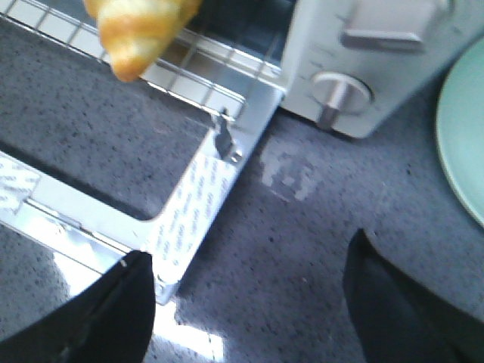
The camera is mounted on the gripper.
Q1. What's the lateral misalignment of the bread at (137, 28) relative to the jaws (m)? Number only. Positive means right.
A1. -0.057

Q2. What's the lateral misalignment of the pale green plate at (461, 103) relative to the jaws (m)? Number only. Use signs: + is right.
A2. +0.168

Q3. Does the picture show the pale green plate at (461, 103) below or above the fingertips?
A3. above

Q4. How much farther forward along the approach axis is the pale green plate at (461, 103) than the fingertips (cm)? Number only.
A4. 19.6

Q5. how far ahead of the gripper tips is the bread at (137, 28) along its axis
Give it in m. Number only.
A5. 0.112

